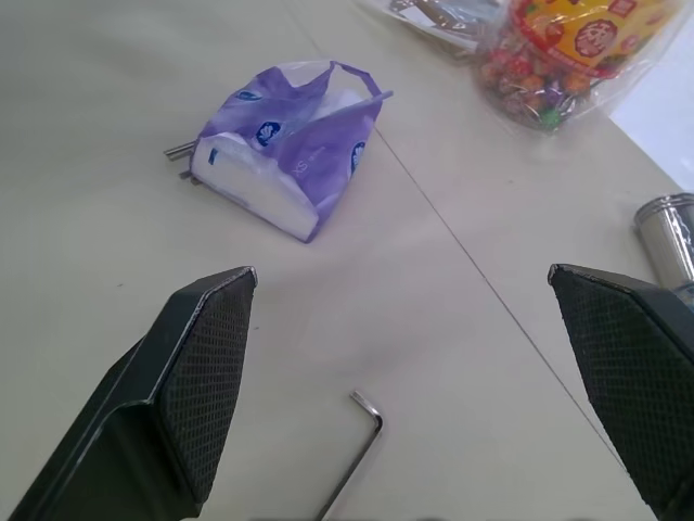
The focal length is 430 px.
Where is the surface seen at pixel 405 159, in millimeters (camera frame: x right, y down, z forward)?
(59, -94, 401)

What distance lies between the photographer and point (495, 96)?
1.611 feet

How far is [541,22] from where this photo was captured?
1.283 ft

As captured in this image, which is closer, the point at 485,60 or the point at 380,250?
the point at 380,250

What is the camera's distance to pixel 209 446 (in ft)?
0.24

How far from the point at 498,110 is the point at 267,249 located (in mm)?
351

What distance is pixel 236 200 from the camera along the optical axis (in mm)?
290

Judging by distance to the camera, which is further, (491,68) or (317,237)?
(491,68)

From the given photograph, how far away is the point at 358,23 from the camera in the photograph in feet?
1.53

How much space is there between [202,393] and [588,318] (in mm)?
74

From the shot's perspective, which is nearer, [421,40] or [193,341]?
[193,341]

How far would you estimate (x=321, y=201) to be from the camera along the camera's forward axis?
0.929 feet

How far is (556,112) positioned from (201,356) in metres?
0.51

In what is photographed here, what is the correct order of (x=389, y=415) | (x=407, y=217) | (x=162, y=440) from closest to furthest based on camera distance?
(x=162, y=440), (x=389, y=415), (x=407, y=217)

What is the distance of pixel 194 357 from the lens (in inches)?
2.65

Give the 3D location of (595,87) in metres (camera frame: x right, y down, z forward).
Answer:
(0.267, -0.181, 0.444)

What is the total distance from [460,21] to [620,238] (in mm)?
291

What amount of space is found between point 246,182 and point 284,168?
1.05 inches

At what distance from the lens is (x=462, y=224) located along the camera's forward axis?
37.7 centimetres

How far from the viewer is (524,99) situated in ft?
1.53

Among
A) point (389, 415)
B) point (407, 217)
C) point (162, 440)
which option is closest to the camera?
point (162, 440)

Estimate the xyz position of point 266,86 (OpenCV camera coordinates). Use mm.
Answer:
(-52, -119, 293)

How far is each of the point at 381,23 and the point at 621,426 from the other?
482 mm
